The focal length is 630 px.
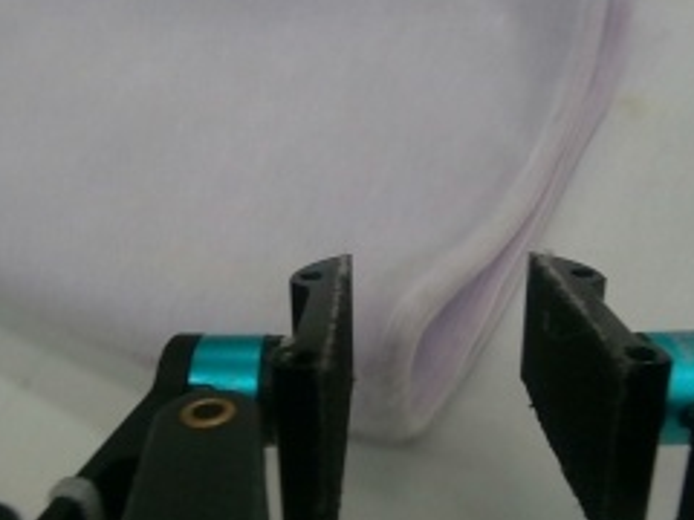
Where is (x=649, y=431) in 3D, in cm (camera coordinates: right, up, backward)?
(3.5, -2.0, -7.1)

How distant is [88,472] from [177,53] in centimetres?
22.9

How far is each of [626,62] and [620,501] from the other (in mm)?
155

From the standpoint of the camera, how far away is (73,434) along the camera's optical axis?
16.5 cm

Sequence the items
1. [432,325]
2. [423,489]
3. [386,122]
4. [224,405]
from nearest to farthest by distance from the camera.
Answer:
[224,405], [423,489], [432,325], [386,122]

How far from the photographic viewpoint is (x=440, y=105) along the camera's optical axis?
20.1cm

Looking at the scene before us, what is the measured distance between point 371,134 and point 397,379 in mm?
90

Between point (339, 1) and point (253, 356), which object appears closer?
point (253, 356)

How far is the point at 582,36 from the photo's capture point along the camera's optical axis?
201mm

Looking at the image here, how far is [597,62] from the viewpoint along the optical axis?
192 mm

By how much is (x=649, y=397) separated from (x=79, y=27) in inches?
12.34

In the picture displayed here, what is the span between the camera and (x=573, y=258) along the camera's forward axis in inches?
6.04

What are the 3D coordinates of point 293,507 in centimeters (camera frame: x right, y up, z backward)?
(-0.6, -3.0, -7.6)

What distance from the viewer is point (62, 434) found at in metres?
0.166

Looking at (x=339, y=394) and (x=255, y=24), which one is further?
(x=255, y=24)

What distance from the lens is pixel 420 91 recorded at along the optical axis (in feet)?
0.682

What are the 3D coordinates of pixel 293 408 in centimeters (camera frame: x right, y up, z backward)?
(-0.6, -1.7, -7.2)

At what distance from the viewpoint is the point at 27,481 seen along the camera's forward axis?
6.34 inches

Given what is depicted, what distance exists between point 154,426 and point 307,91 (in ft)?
0.578

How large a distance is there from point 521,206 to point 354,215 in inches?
1.86

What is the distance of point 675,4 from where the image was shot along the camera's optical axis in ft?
0.651

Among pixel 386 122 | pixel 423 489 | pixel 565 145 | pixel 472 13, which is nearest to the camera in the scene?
pixel 423 489

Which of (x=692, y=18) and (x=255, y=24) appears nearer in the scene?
(x=692, y=18)
